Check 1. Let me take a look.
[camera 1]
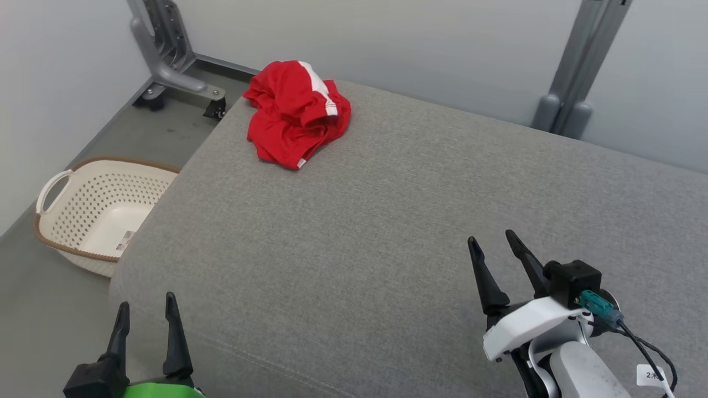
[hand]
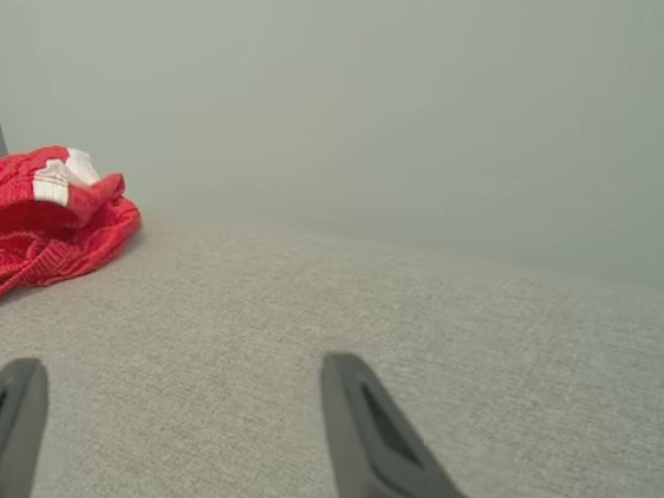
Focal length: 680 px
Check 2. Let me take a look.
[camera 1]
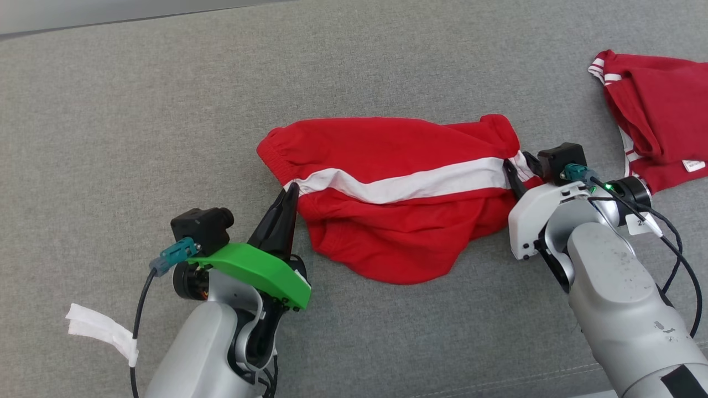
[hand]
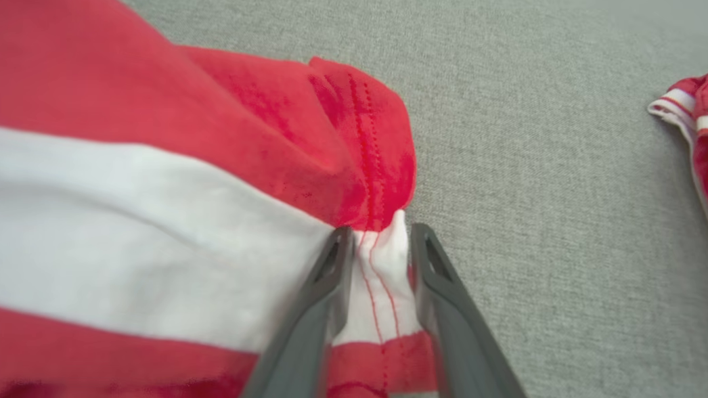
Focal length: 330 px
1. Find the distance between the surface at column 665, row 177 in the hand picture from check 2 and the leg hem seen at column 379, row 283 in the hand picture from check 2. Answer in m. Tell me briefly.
Just about 0.146 m.
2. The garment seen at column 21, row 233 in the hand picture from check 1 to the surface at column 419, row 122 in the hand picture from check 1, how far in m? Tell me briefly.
Straight line: 0.442 m.
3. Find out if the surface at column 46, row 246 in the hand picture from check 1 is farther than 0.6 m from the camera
No.
